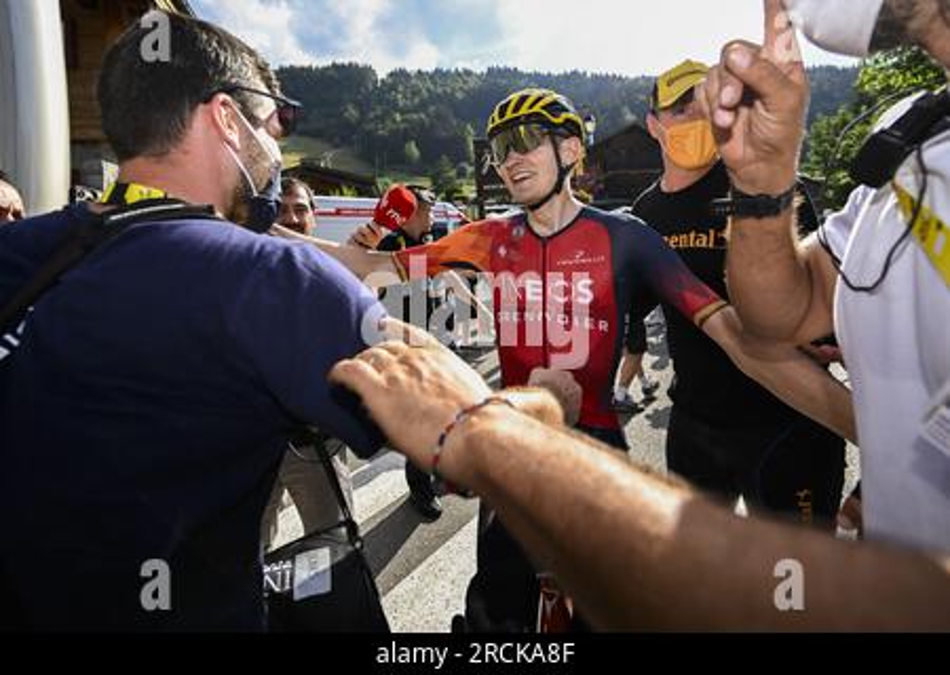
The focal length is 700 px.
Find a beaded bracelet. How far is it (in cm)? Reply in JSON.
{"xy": [448, 433], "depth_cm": 49.8}
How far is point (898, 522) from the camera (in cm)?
67.0
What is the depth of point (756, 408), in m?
1.261
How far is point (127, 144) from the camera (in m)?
0.759
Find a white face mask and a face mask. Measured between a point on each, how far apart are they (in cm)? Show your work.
White face mask: at (267, 150), depth ~ 84.9 cm
Face mask: at (264, 195), depth ~ 86.7 cm
Difference in the image plane ~ 5.1 cm
Depth difference = 86.7 - 84.9 = 1.8 cm
Straight-line distance = sqrt(difference in the image plane**2 + depth difference**2) = sqrt(5.1**2 + 1.8**2) = 5.4 cm
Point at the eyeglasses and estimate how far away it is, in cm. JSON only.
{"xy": [281, 110], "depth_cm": 88.6}
